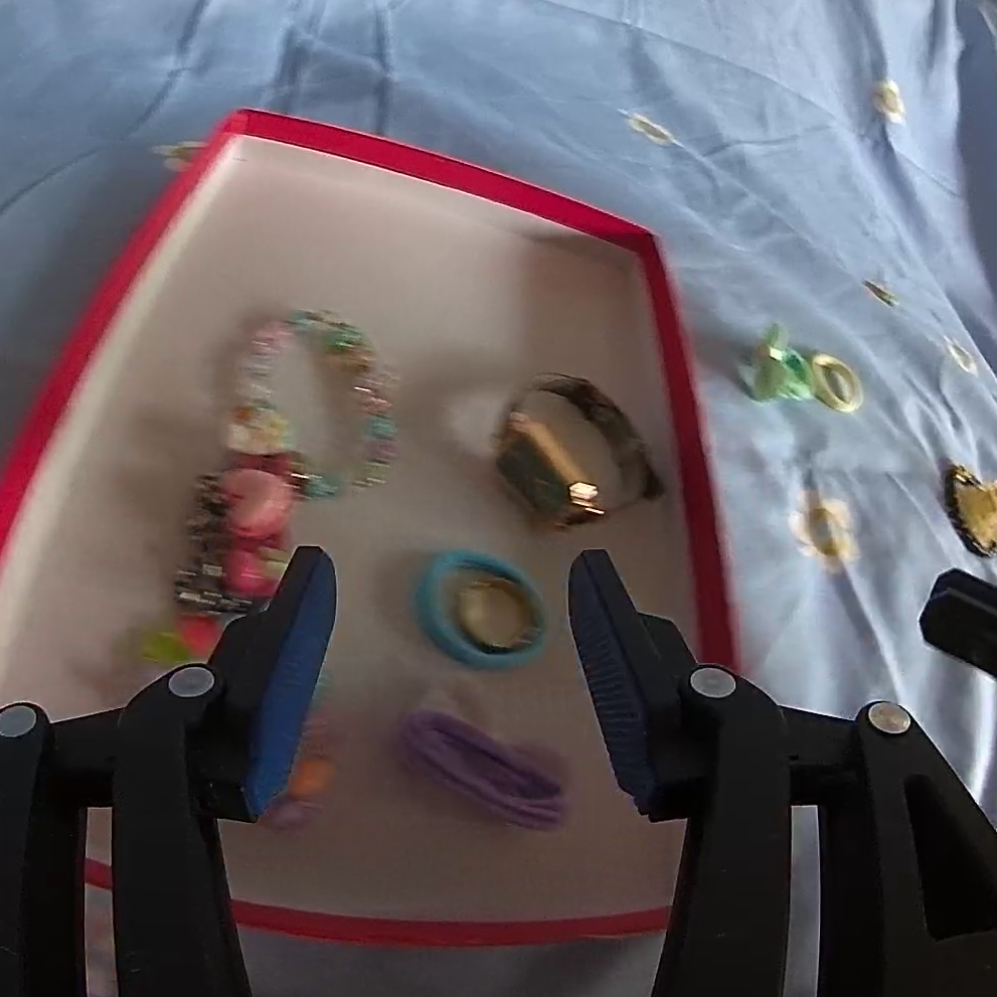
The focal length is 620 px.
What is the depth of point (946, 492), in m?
0.290
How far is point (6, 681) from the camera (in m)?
0.123
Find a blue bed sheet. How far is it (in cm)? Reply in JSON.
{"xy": [589, 56], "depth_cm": 42.4}
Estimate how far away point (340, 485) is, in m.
0.193
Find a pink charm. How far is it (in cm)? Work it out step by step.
Pixel: (259, 497)
Opposite edges: (230, 504), (293, 504)
Size in pixels = 293 − 230 = 63 px
Actual size ≈ 1.7 cm
Distance from the camera = focal length × actual size ÷ size in pixels = 620 × 1.7 ÷ 63 = 16.7 cm
